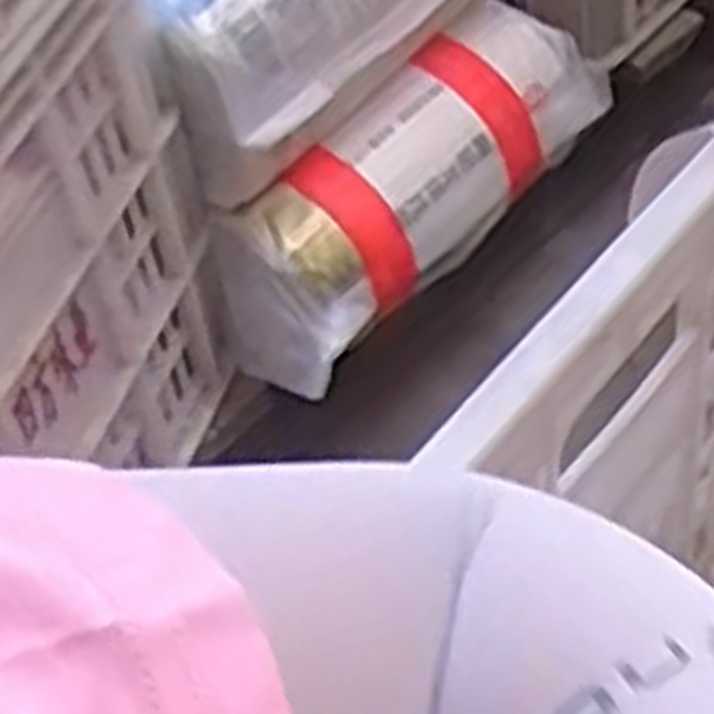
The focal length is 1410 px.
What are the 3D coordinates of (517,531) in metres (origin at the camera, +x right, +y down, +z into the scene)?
(0.027, 0.030, 0.238)

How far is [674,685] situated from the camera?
20.7cm

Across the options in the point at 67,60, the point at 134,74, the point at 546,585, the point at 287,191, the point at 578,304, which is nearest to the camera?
the point at 546,585

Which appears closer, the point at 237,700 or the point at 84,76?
the point at 237,700

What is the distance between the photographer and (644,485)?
1.739 feet

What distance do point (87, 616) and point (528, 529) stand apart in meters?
0.08

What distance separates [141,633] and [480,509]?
0.07 m

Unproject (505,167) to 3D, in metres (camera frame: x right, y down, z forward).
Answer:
(0.091, -0.116, 0.851)

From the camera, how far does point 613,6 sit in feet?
3.23

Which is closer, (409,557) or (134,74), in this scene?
(409,557)

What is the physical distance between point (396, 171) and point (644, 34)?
317 mm

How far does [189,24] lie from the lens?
2.293ft

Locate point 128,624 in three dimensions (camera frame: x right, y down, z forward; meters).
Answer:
(-0.030, 0.035, 0.188)

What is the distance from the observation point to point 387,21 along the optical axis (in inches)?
31.01

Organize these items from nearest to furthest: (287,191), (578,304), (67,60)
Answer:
(578,304), (67,60), (287,191)

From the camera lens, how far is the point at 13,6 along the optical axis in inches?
22.70

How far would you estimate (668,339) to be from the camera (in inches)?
19.74

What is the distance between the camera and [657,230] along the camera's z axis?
45.6 cm

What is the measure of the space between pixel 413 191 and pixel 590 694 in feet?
2.06

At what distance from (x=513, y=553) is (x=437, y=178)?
60.9 cm

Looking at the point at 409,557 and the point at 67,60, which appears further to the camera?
the point at 67,60

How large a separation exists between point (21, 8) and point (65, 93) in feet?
0.20

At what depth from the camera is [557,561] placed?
0.758 ft
